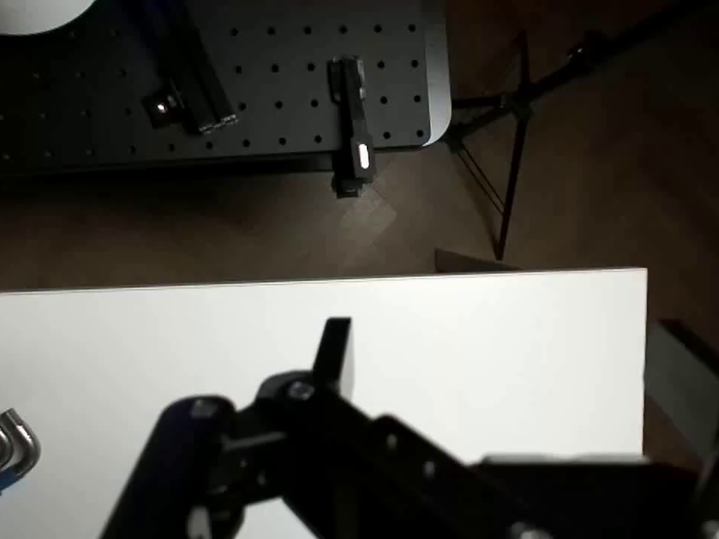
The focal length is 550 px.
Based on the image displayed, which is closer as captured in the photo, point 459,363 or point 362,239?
point 459,363

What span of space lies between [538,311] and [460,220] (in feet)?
2.99

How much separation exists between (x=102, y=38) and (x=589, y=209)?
138.8 cm

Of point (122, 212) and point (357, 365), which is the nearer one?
point (357, 365)

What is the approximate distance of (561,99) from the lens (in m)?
1.50

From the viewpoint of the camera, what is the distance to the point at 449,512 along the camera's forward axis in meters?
0.07

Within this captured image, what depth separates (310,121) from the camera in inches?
19.58

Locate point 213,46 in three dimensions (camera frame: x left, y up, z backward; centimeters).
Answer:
(12.4, 19.0, -48.2)

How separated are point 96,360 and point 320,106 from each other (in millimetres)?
300

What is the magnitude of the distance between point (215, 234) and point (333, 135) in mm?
922

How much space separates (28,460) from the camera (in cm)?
48.3

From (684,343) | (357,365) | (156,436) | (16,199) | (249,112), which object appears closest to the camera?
(156,436)

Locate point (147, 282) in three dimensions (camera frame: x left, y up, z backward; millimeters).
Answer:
(502, -32, -1353)

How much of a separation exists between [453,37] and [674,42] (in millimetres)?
674

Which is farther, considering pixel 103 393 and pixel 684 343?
pixel 103 393

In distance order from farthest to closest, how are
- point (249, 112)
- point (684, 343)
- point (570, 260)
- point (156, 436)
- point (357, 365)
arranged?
point (570, 260)
point (357, 365)
point (249, 112)
point (684, 343)
point (156, 436)

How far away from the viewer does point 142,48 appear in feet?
1.55

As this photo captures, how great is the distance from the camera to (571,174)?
152.9 centimetres

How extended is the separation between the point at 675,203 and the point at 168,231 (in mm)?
1423

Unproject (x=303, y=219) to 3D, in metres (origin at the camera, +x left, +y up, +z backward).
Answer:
(0.137, 0.124, -1.385)

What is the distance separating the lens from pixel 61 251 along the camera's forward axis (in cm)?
132.3

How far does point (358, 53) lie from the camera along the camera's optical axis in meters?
0.50

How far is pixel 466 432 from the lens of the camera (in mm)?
551
